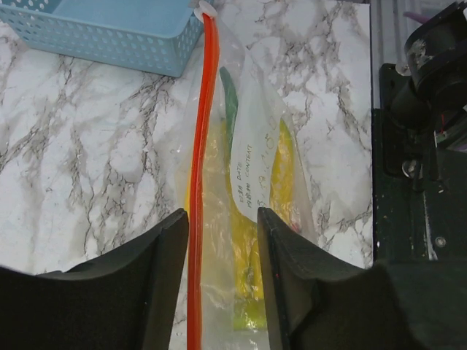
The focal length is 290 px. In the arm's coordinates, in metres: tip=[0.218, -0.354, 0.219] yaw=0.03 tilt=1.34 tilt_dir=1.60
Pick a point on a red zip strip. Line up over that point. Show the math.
Red zip strip: pixel (200, 153)
Spot straight below the gripper: (230, 273)
Offset right in the image ≈ -0.012 m
Offset up in the image ≈ 0.033 m
Image right, in the arm's axes = (cos(yaw), sin(yaw)) = (cos(0.03), sin(0.03)) = (1.000, 0.030)
Image up, in the arm's axes = (-sin(yaw), cos(yaw)) = (-0.030, 1.000)
Move = offset right × image right + offset up × image up = -0.012 × (1.000, 0.030) + 0.033 × (-0.030, 1.000) = (-0.013, 0.033) m
Goal = tip + move = (0.218, -0.354) + (-0.013, 0.033) = (0.205, -0.321) m
Distance to move = √((-0.013)² + 0.033²) = 0.035 m
Lined up before the move (within 0.02 m)? 0.035 ≥ 0.02, so no
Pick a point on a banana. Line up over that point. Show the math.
Banana: pixel (281, 171)
Spot straight below the gripper: (230, 273)
Offset right in the image ≈ 0.046 m
Offset up in the image ≈ 0.066 m
Image right, in the arm's axes = (cos(yaw), sin(yaw)) = (cos(0.03), sin(0.03)) = (1.000, 0.030)
Image up, in the arm's axes = (-sin(yaw), cos(yaw)) = (-0.030, 1.000)
Move = offset right × image right + offset up × image up = 0.046 × (1.000, 0.030) + 0.066 × (-0.030, 1.000) = (0.044, 0.067) m
Goal = tip + move = (0.218, -0.354) + (0.044, 0.067) = (0.262, -0.287) m
Distance to move = √(0.044² + 0.067²) = 0.080 m
Lined up before the move (within 0.02 m)? 0.080 ≥ 0.02, so no
